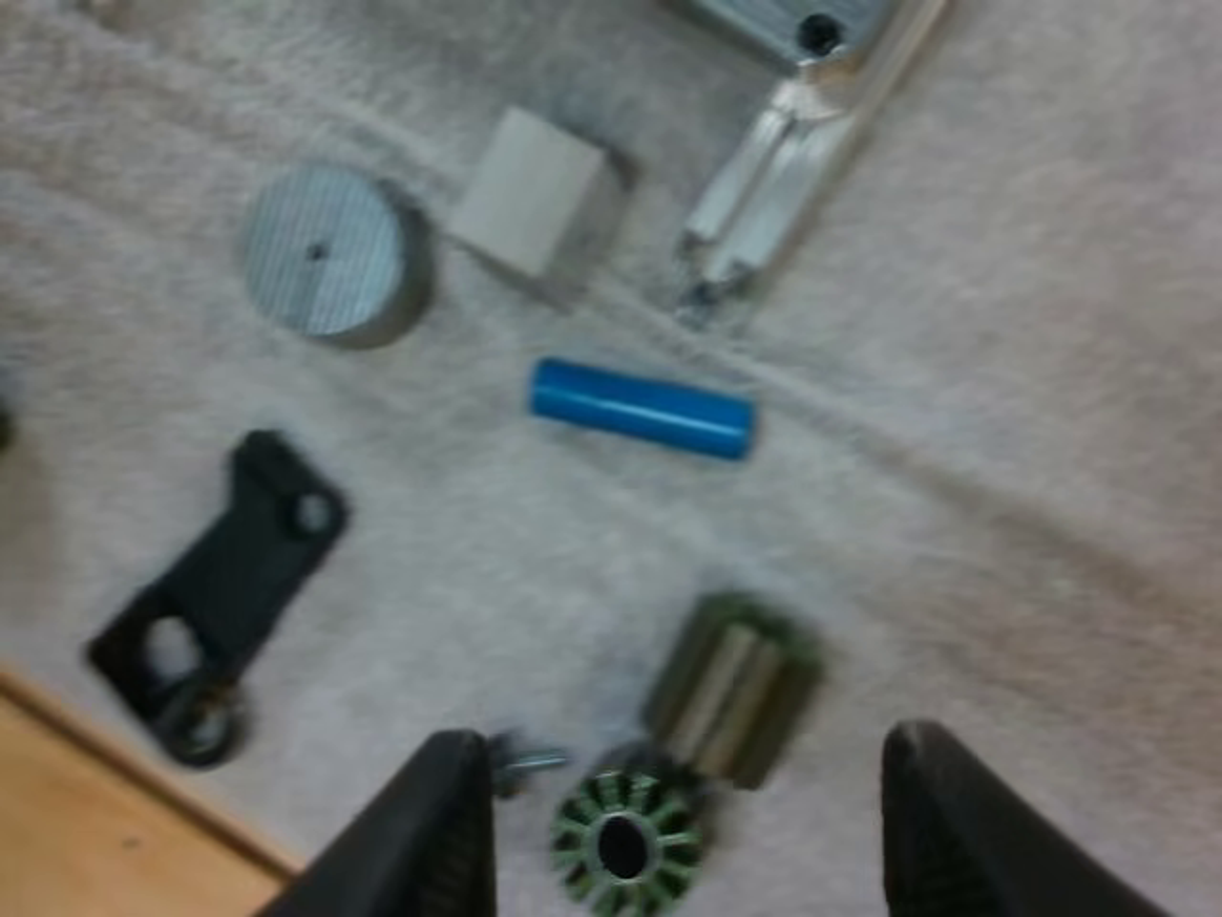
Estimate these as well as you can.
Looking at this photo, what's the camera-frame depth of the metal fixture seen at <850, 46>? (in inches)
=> approx. 11.0 in
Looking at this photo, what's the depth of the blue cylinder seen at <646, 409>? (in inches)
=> approx. 13.1 in
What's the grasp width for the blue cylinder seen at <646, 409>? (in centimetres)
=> approx. 1.7 cm
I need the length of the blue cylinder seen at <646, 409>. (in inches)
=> approx. 2.6 in
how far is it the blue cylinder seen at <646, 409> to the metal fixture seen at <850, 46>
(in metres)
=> approx. 0.110 m
